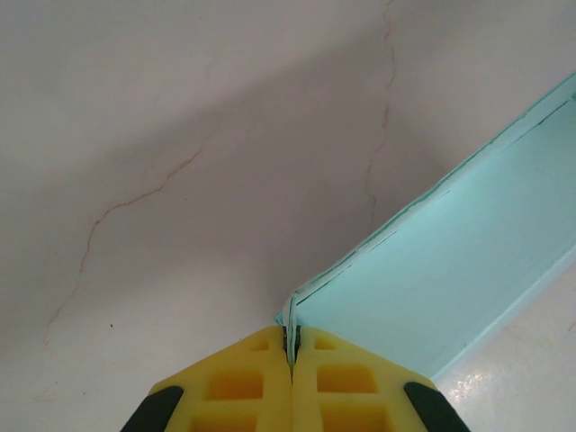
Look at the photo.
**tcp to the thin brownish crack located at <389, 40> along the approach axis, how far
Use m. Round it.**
0.20 meters ahead.

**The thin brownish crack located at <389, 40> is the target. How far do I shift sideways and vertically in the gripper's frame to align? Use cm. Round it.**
Go 7 centimeters to the right and 8 centimeters up.

